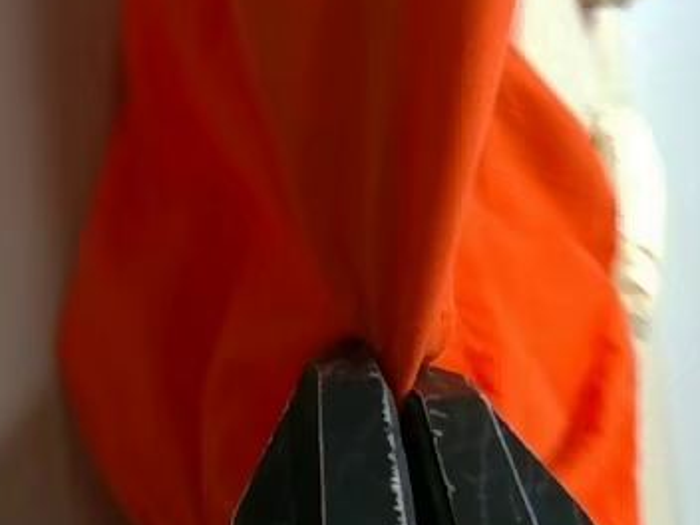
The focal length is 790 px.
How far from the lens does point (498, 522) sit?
63 mm

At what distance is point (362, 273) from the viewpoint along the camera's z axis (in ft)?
0.28

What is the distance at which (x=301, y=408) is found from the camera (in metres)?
0.07

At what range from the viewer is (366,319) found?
0.09 metres

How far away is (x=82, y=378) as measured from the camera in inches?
4.71

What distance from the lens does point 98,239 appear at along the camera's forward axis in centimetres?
12.8

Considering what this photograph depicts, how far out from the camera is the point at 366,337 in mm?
84

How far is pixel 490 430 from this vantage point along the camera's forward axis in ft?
0.24

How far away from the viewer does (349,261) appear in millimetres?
87

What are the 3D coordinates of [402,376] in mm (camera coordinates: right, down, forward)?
(5, 12, 80)

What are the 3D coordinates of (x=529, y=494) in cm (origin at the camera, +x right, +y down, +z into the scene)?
(1.5, 2.0, 6.6)

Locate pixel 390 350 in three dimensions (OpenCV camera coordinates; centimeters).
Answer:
(0.4, 0.9, 8.1)
